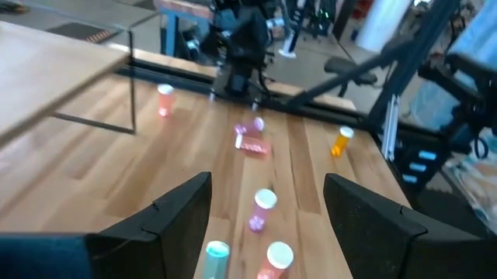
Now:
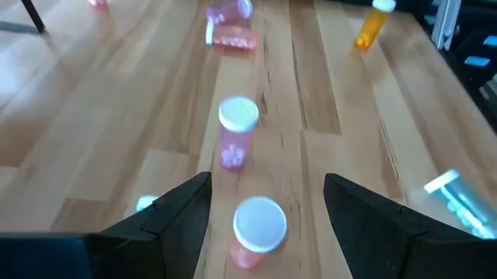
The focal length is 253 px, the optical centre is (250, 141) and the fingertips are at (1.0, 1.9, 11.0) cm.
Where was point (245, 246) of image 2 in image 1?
[273, 265]
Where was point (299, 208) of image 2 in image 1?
[295, 257]
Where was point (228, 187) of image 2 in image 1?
[254, 242]
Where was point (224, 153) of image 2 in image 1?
[250, 221]
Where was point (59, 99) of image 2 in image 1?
[147, 182]
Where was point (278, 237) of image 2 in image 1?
[289, 261]
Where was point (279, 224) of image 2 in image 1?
[289, 254]
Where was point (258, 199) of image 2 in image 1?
[276, 243]
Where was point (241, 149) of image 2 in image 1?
[262, 219]
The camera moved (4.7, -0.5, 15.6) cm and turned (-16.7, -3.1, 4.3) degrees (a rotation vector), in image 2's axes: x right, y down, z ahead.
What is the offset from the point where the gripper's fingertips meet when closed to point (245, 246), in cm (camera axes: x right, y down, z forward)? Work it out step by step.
Match in image 1: (273, 265)
Lens distortion: small
Without the rotation = (273, 265) rotated by (16.7, 3.1, -4.3) degrees = (290, 181)
Shift in y = 181 - 246 = -65 px
Pixels from centre = 181 - 141 = 40 px
Depth = (focal length × move down - pixels from centre × move ahead) / shift = (253 × (-0.5) - 40 × 15.6) / (-65) = (-126.5 - 624) / (-65) = -750.5 / (-65) = 11.5 cm
Right of the camera = (x - centre x) × depth / focal length = (245 - 250) × 11.5 / 253 = -0.2 cm
Down from the camera = (y - centre y) × depth / focal length = (246 - 141) × 11.5 / 253 = 4.8 cm
From the fingertips = (right, down, depth) - fingertips = (-0.2, 4.8, 11.5) - (1.0, 1.9, 11.0) = (-1.2, 2.9, 0.5) cm
Between the fingers? no
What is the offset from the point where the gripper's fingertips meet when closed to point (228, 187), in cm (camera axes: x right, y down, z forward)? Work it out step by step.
Match in image 1: (254, 242)
Lens distortion: small
Without the rotation = (254, 242) rotated by (16.7, 3.1, -4.3) degrees = (271, 163)
Shift in x = 271 - 228 = 43 px
Pixels from centre = 271 - 250 = 21 px
Depth = (focal length × move right - pixels from centre × move ahead) / shift = (253 × 4.7 - 21 × 15.6) / 43 = (1189.1 - 327.6) / 43 = 861.5 / 43 = 20.0 cm
Right of the camera = (x - centre x) × depth / focal length = (228 - 250) × 20.0 / 253 = -1.7 cm
Down from the camera = (y - centre y) × depth / focal length = (187 - 141) × 20.0 / 253 = 3.6 cm
From the fingertips = (right, down, depth) - fingertips = (-1.7, 3.6, 20.0) - (1.0, 1.9, 11.0) = (-2.7, 1.7, 9.0) cm
Between the fingers? no
